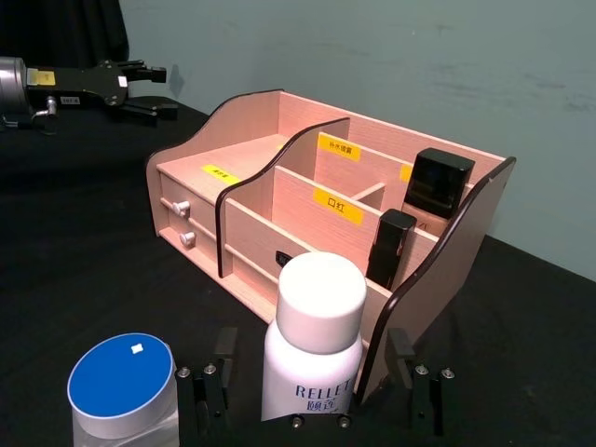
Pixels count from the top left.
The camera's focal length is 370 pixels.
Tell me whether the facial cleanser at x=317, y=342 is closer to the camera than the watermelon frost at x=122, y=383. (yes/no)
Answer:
yes
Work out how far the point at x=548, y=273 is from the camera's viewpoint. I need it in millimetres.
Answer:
399 mm
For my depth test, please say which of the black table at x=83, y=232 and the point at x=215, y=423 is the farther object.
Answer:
the black table at x=83, y=232
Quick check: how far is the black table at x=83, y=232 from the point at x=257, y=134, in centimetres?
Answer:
22.7 cm
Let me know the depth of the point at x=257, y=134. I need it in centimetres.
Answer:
45.1 cm
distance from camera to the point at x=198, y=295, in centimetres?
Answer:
33.4 cm
